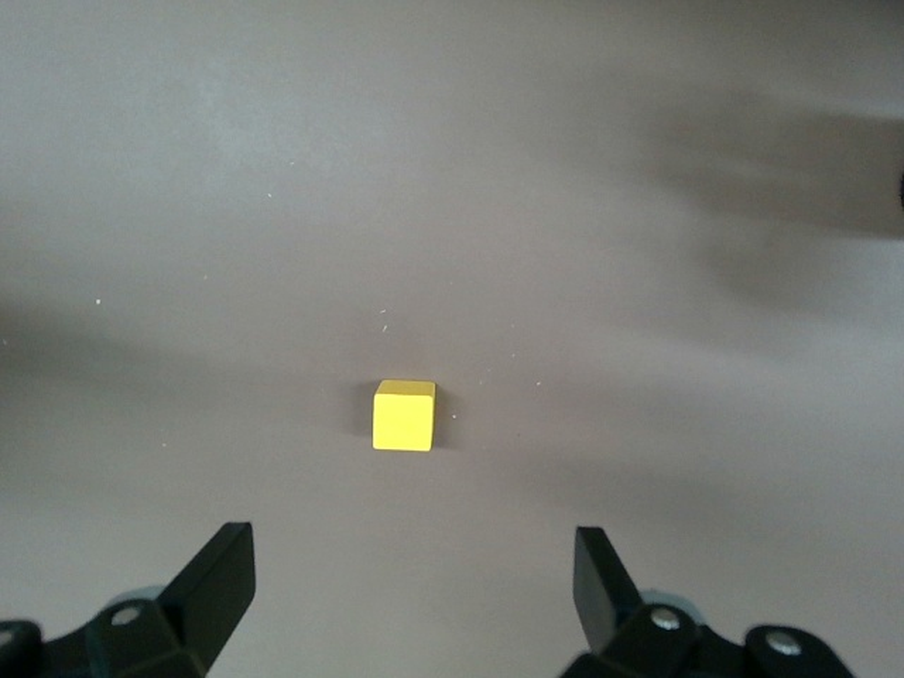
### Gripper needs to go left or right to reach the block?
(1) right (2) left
2

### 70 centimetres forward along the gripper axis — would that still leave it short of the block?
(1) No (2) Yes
1

